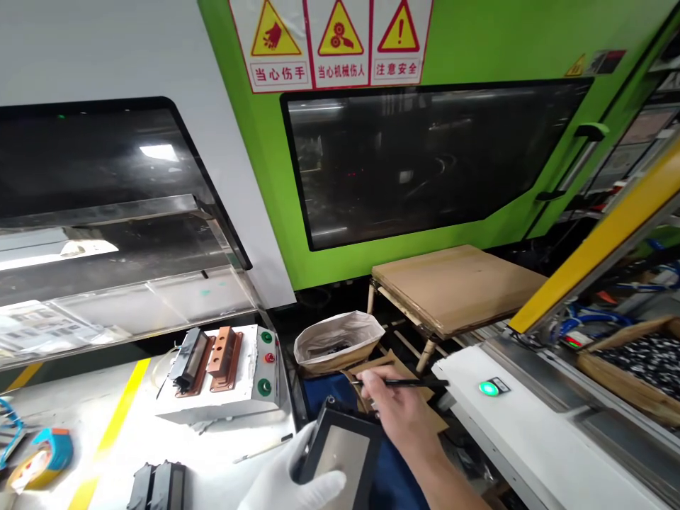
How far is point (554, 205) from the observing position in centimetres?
125.1

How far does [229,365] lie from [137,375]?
0.559 meters

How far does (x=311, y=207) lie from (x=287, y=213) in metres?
0.676

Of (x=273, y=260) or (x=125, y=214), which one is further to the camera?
(x=273, y=260)

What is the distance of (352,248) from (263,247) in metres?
0.367

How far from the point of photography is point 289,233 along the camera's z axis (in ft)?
2.514

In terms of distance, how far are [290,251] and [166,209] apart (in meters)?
0.450

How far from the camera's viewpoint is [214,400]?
0.580m

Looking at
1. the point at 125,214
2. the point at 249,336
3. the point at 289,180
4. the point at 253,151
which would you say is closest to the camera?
the point at 125,214

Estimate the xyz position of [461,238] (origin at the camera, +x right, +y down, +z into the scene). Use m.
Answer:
(0.586, -0.107, 1.156)

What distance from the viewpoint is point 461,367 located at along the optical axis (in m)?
0.494

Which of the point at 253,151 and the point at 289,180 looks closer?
the point at 253,151

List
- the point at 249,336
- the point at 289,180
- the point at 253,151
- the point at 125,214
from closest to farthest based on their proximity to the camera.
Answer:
the point at 125,214 → the point at 253,151 → the point at 289,180 → the point at 249,336

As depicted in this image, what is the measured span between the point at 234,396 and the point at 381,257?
2.707ft

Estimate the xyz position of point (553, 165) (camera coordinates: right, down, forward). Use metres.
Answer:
(0.868, -0.488, 1.015)

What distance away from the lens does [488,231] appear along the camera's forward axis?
115.4cm

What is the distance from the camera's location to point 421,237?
3.488 ft

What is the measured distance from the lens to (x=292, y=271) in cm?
88.8

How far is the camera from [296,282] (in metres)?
0.936

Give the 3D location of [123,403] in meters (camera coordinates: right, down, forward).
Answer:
(-0.799, 0.728, 0.735)

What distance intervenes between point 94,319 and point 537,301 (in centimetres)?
123.9

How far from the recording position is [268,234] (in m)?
0.695
